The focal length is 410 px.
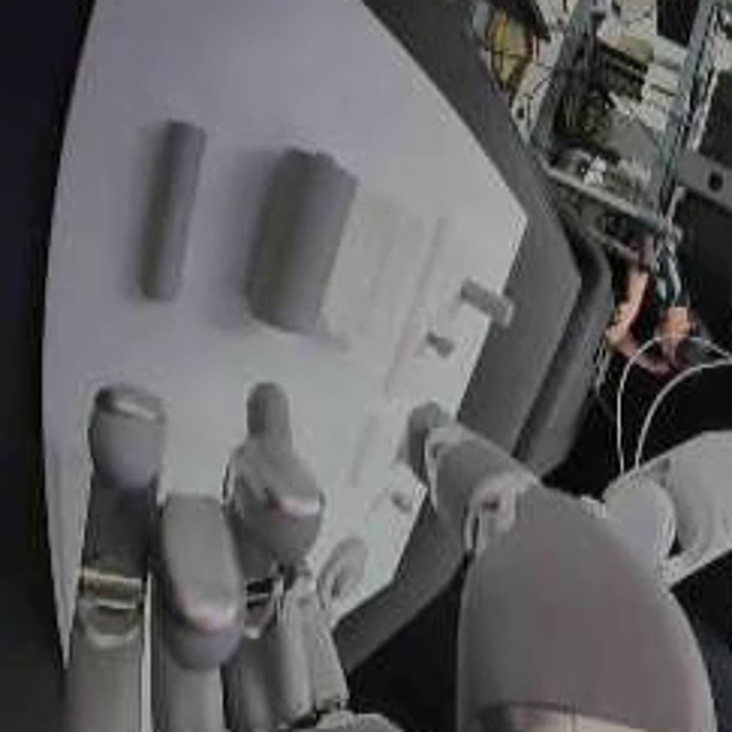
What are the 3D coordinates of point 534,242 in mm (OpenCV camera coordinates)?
(194, -121, 454)

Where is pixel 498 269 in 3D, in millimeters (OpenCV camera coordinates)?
(127, -78, 386)

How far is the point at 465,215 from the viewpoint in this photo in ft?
1.00

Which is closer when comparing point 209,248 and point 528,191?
point 209,248

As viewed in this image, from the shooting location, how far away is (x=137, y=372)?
0.15 meters

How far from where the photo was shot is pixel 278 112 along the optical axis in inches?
6.53

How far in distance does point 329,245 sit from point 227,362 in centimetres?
6.8

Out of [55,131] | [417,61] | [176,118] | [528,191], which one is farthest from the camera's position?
[528,191]

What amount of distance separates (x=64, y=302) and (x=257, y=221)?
8.5 cm

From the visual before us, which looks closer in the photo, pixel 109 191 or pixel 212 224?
pixel 109 191

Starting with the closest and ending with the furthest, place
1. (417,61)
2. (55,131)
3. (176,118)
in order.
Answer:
(55,131), (176,118), (417,61)

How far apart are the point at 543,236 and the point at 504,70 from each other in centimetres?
122.0

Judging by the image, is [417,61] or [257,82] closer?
[257,82]

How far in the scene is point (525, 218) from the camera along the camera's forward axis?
0.40 metres

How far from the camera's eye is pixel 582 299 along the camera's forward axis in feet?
3.14

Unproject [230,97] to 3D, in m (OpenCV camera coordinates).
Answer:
(-0.052, -0.087, 0.148)

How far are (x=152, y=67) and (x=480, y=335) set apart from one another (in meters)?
0.35

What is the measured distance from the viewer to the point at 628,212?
946 millimetres

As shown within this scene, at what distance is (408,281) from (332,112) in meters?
0.11

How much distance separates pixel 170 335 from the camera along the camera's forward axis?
16.2cm

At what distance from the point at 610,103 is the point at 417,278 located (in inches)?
48.07

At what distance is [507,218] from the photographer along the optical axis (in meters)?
0.36

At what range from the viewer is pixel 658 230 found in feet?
2.90
